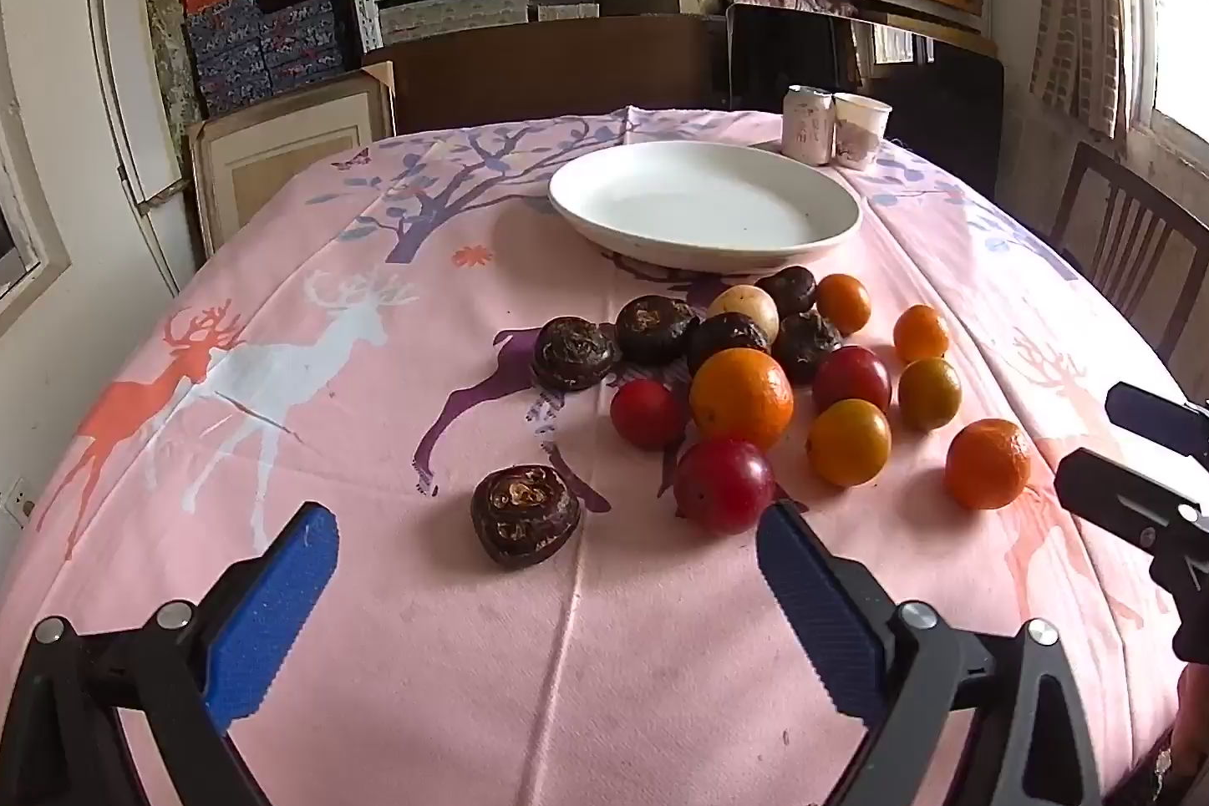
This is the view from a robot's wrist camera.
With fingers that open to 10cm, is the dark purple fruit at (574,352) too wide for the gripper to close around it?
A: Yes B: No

B

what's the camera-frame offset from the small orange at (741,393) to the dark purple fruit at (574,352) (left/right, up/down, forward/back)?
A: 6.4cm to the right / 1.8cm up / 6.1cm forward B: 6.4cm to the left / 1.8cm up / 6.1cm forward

B

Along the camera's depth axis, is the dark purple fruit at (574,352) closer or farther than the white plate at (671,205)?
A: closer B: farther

A

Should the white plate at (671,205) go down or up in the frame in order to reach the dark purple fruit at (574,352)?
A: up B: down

B

